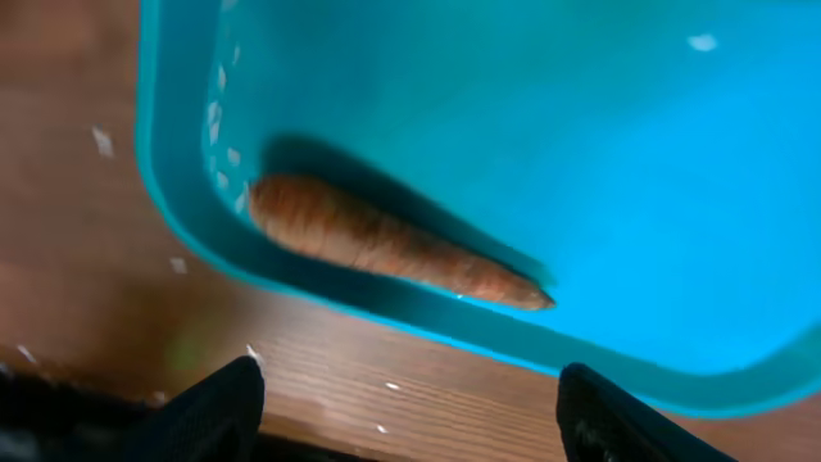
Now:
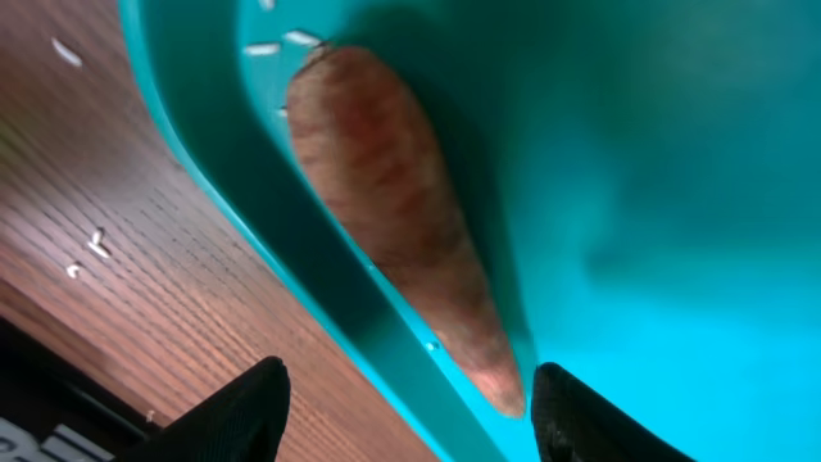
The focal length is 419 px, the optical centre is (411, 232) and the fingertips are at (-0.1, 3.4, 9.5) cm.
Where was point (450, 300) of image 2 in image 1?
[405, 257]
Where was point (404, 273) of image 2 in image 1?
[364, 259]
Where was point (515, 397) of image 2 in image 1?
[521, 292]
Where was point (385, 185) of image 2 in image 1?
[310, 224]
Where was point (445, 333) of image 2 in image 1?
[426, 278]
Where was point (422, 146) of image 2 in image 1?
[319, 194]
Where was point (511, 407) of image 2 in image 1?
[528, 301]
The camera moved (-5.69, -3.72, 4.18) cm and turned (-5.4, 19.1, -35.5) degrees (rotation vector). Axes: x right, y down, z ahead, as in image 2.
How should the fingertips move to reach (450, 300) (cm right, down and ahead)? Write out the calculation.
In image 1: (405, 257)
Lens distortion: small
With the camera's turn undone = (405, 257) rotated by (5.4, -19.1, 35.5) degrees = (266, 167)
Disparity in x = 266 - 450 = -184 px
Pixels from centre = 266 - 411 = -145 px
Depth = (focal length * move right - pixels from centre * move ahead) / disparity = (419 * (-5.69) - (-145) * 4.18) / (-184) = (-2384.11 - (-606.1)) / (-184) = -1778.01 / (-184) = 9.7 cm
Right of the camera = (x - centre x) * depth / focal length = (450 - 411) * 9.7 / 419 = 0.9 cm
Down from the camera = (y - centre y) * depth / focal length = (300 - 232) * 9.7 / 419 = 1.6 cm
From the fingertips = (right, down, depth) - fingertips = (0.9, 1.6, 9.7) - (-0.1, 3.4, 9.5) = (1.0, -1.8, 0.2) cm
Would closing now pinch that exact spot? maybe
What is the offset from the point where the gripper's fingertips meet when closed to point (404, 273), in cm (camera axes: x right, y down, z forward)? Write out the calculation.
In image 1: (364, 259)
Lens distortion: small
With the camera's turn undone = (364, 259) rotated by (5.4, -19.1, 35.5) degrees = (225, 141)
Disparity in x = 225 - 404 = -179 px
Pixels from centre = 225 - 411 = -186 px
Depth = (focal length * move right - pixels from centre * move ahead) / disparity = (419 * (-5.69) - (-186) * 4.18) / (-179) = (-2384.11 - (-777.48)) / (-179) = -1606.63 / (-179) = 9.0 cm
Right of the camera = (x - centre x) * depth / focal length = (404 - 411) * 9.0 / 419 = -0.2 cm
Down from the camera = (y - centre y) * depth / focal length = (273 - 232) * 9.0 / 419 = 0.9 cm
From the fingertips = (right, down, depth) - fingertips = (-0.2, 0.9, 9.0) - (-0.1, 3.4, 9.5) = (-0.1, -2.5, -0.5) cm
Would closing now pinch that exact spot? no
